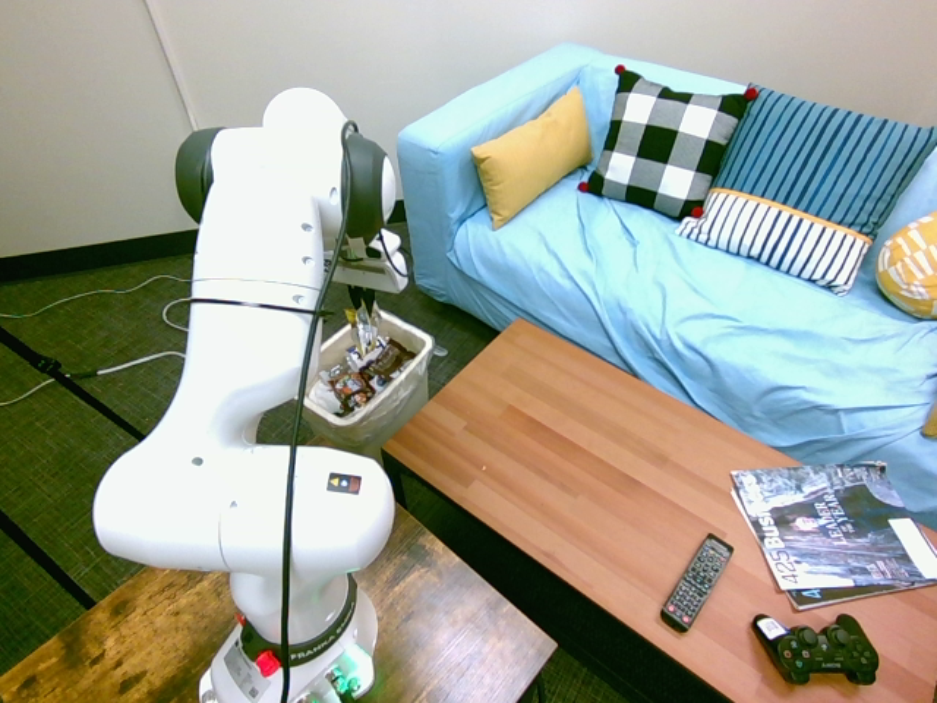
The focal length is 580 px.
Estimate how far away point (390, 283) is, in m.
1.136
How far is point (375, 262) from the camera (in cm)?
110.5
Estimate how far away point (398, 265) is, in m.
1.118
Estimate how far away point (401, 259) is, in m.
1.128
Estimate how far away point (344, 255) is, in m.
1.100
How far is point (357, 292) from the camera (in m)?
1.190
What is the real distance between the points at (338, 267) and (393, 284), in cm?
12.0
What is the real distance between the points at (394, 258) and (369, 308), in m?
0.147
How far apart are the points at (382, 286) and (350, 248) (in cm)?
16.2
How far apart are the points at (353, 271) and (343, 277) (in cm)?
3.2
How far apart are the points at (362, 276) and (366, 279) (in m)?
0.010
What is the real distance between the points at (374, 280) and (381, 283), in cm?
1.6
